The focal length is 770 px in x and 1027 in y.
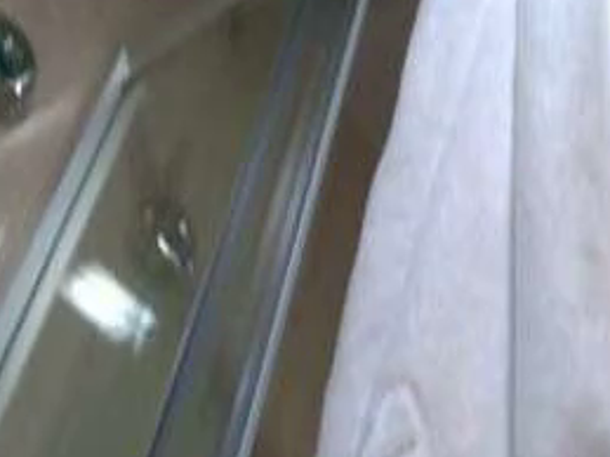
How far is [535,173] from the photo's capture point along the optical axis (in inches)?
18.59

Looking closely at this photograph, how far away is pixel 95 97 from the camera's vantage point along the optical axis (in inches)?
44.15

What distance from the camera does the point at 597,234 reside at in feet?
1.488

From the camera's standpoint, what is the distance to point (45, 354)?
3.148 feet

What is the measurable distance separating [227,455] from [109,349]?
454mm

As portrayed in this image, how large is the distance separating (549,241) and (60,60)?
2.707ft

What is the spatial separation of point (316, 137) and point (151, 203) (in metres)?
0.435

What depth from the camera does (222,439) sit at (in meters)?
0.604

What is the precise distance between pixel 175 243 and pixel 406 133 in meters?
0.635

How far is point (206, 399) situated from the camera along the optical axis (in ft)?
2.050

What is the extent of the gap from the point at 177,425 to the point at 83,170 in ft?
1.646

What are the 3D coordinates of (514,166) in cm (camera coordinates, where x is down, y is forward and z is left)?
(-3.1, 48.9, -13.7)

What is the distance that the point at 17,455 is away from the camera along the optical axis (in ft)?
2.919

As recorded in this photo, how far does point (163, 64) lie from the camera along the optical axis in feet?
3.716

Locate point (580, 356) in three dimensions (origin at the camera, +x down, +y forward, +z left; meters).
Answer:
(0.052, 0.396, -0.149)

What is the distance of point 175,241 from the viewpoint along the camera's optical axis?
1120mm

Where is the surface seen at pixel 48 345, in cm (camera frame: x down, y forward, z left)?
(10.4, 96.4, 28.9)
